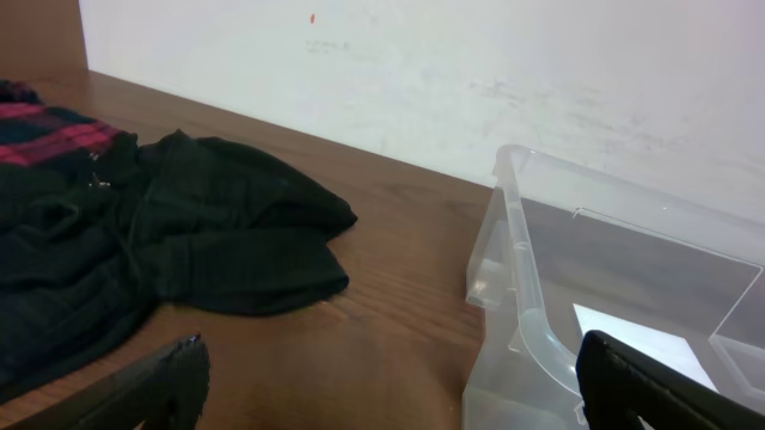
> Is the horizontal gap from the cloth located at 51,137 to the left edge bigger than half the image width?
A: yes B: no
B
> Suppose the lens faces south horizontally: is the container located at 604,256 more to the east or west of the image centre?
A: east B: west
B
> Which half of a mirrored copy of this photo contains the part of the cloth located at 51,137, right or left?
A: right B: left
A
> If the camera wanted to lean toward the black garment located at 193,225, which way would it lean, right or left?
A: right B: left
B
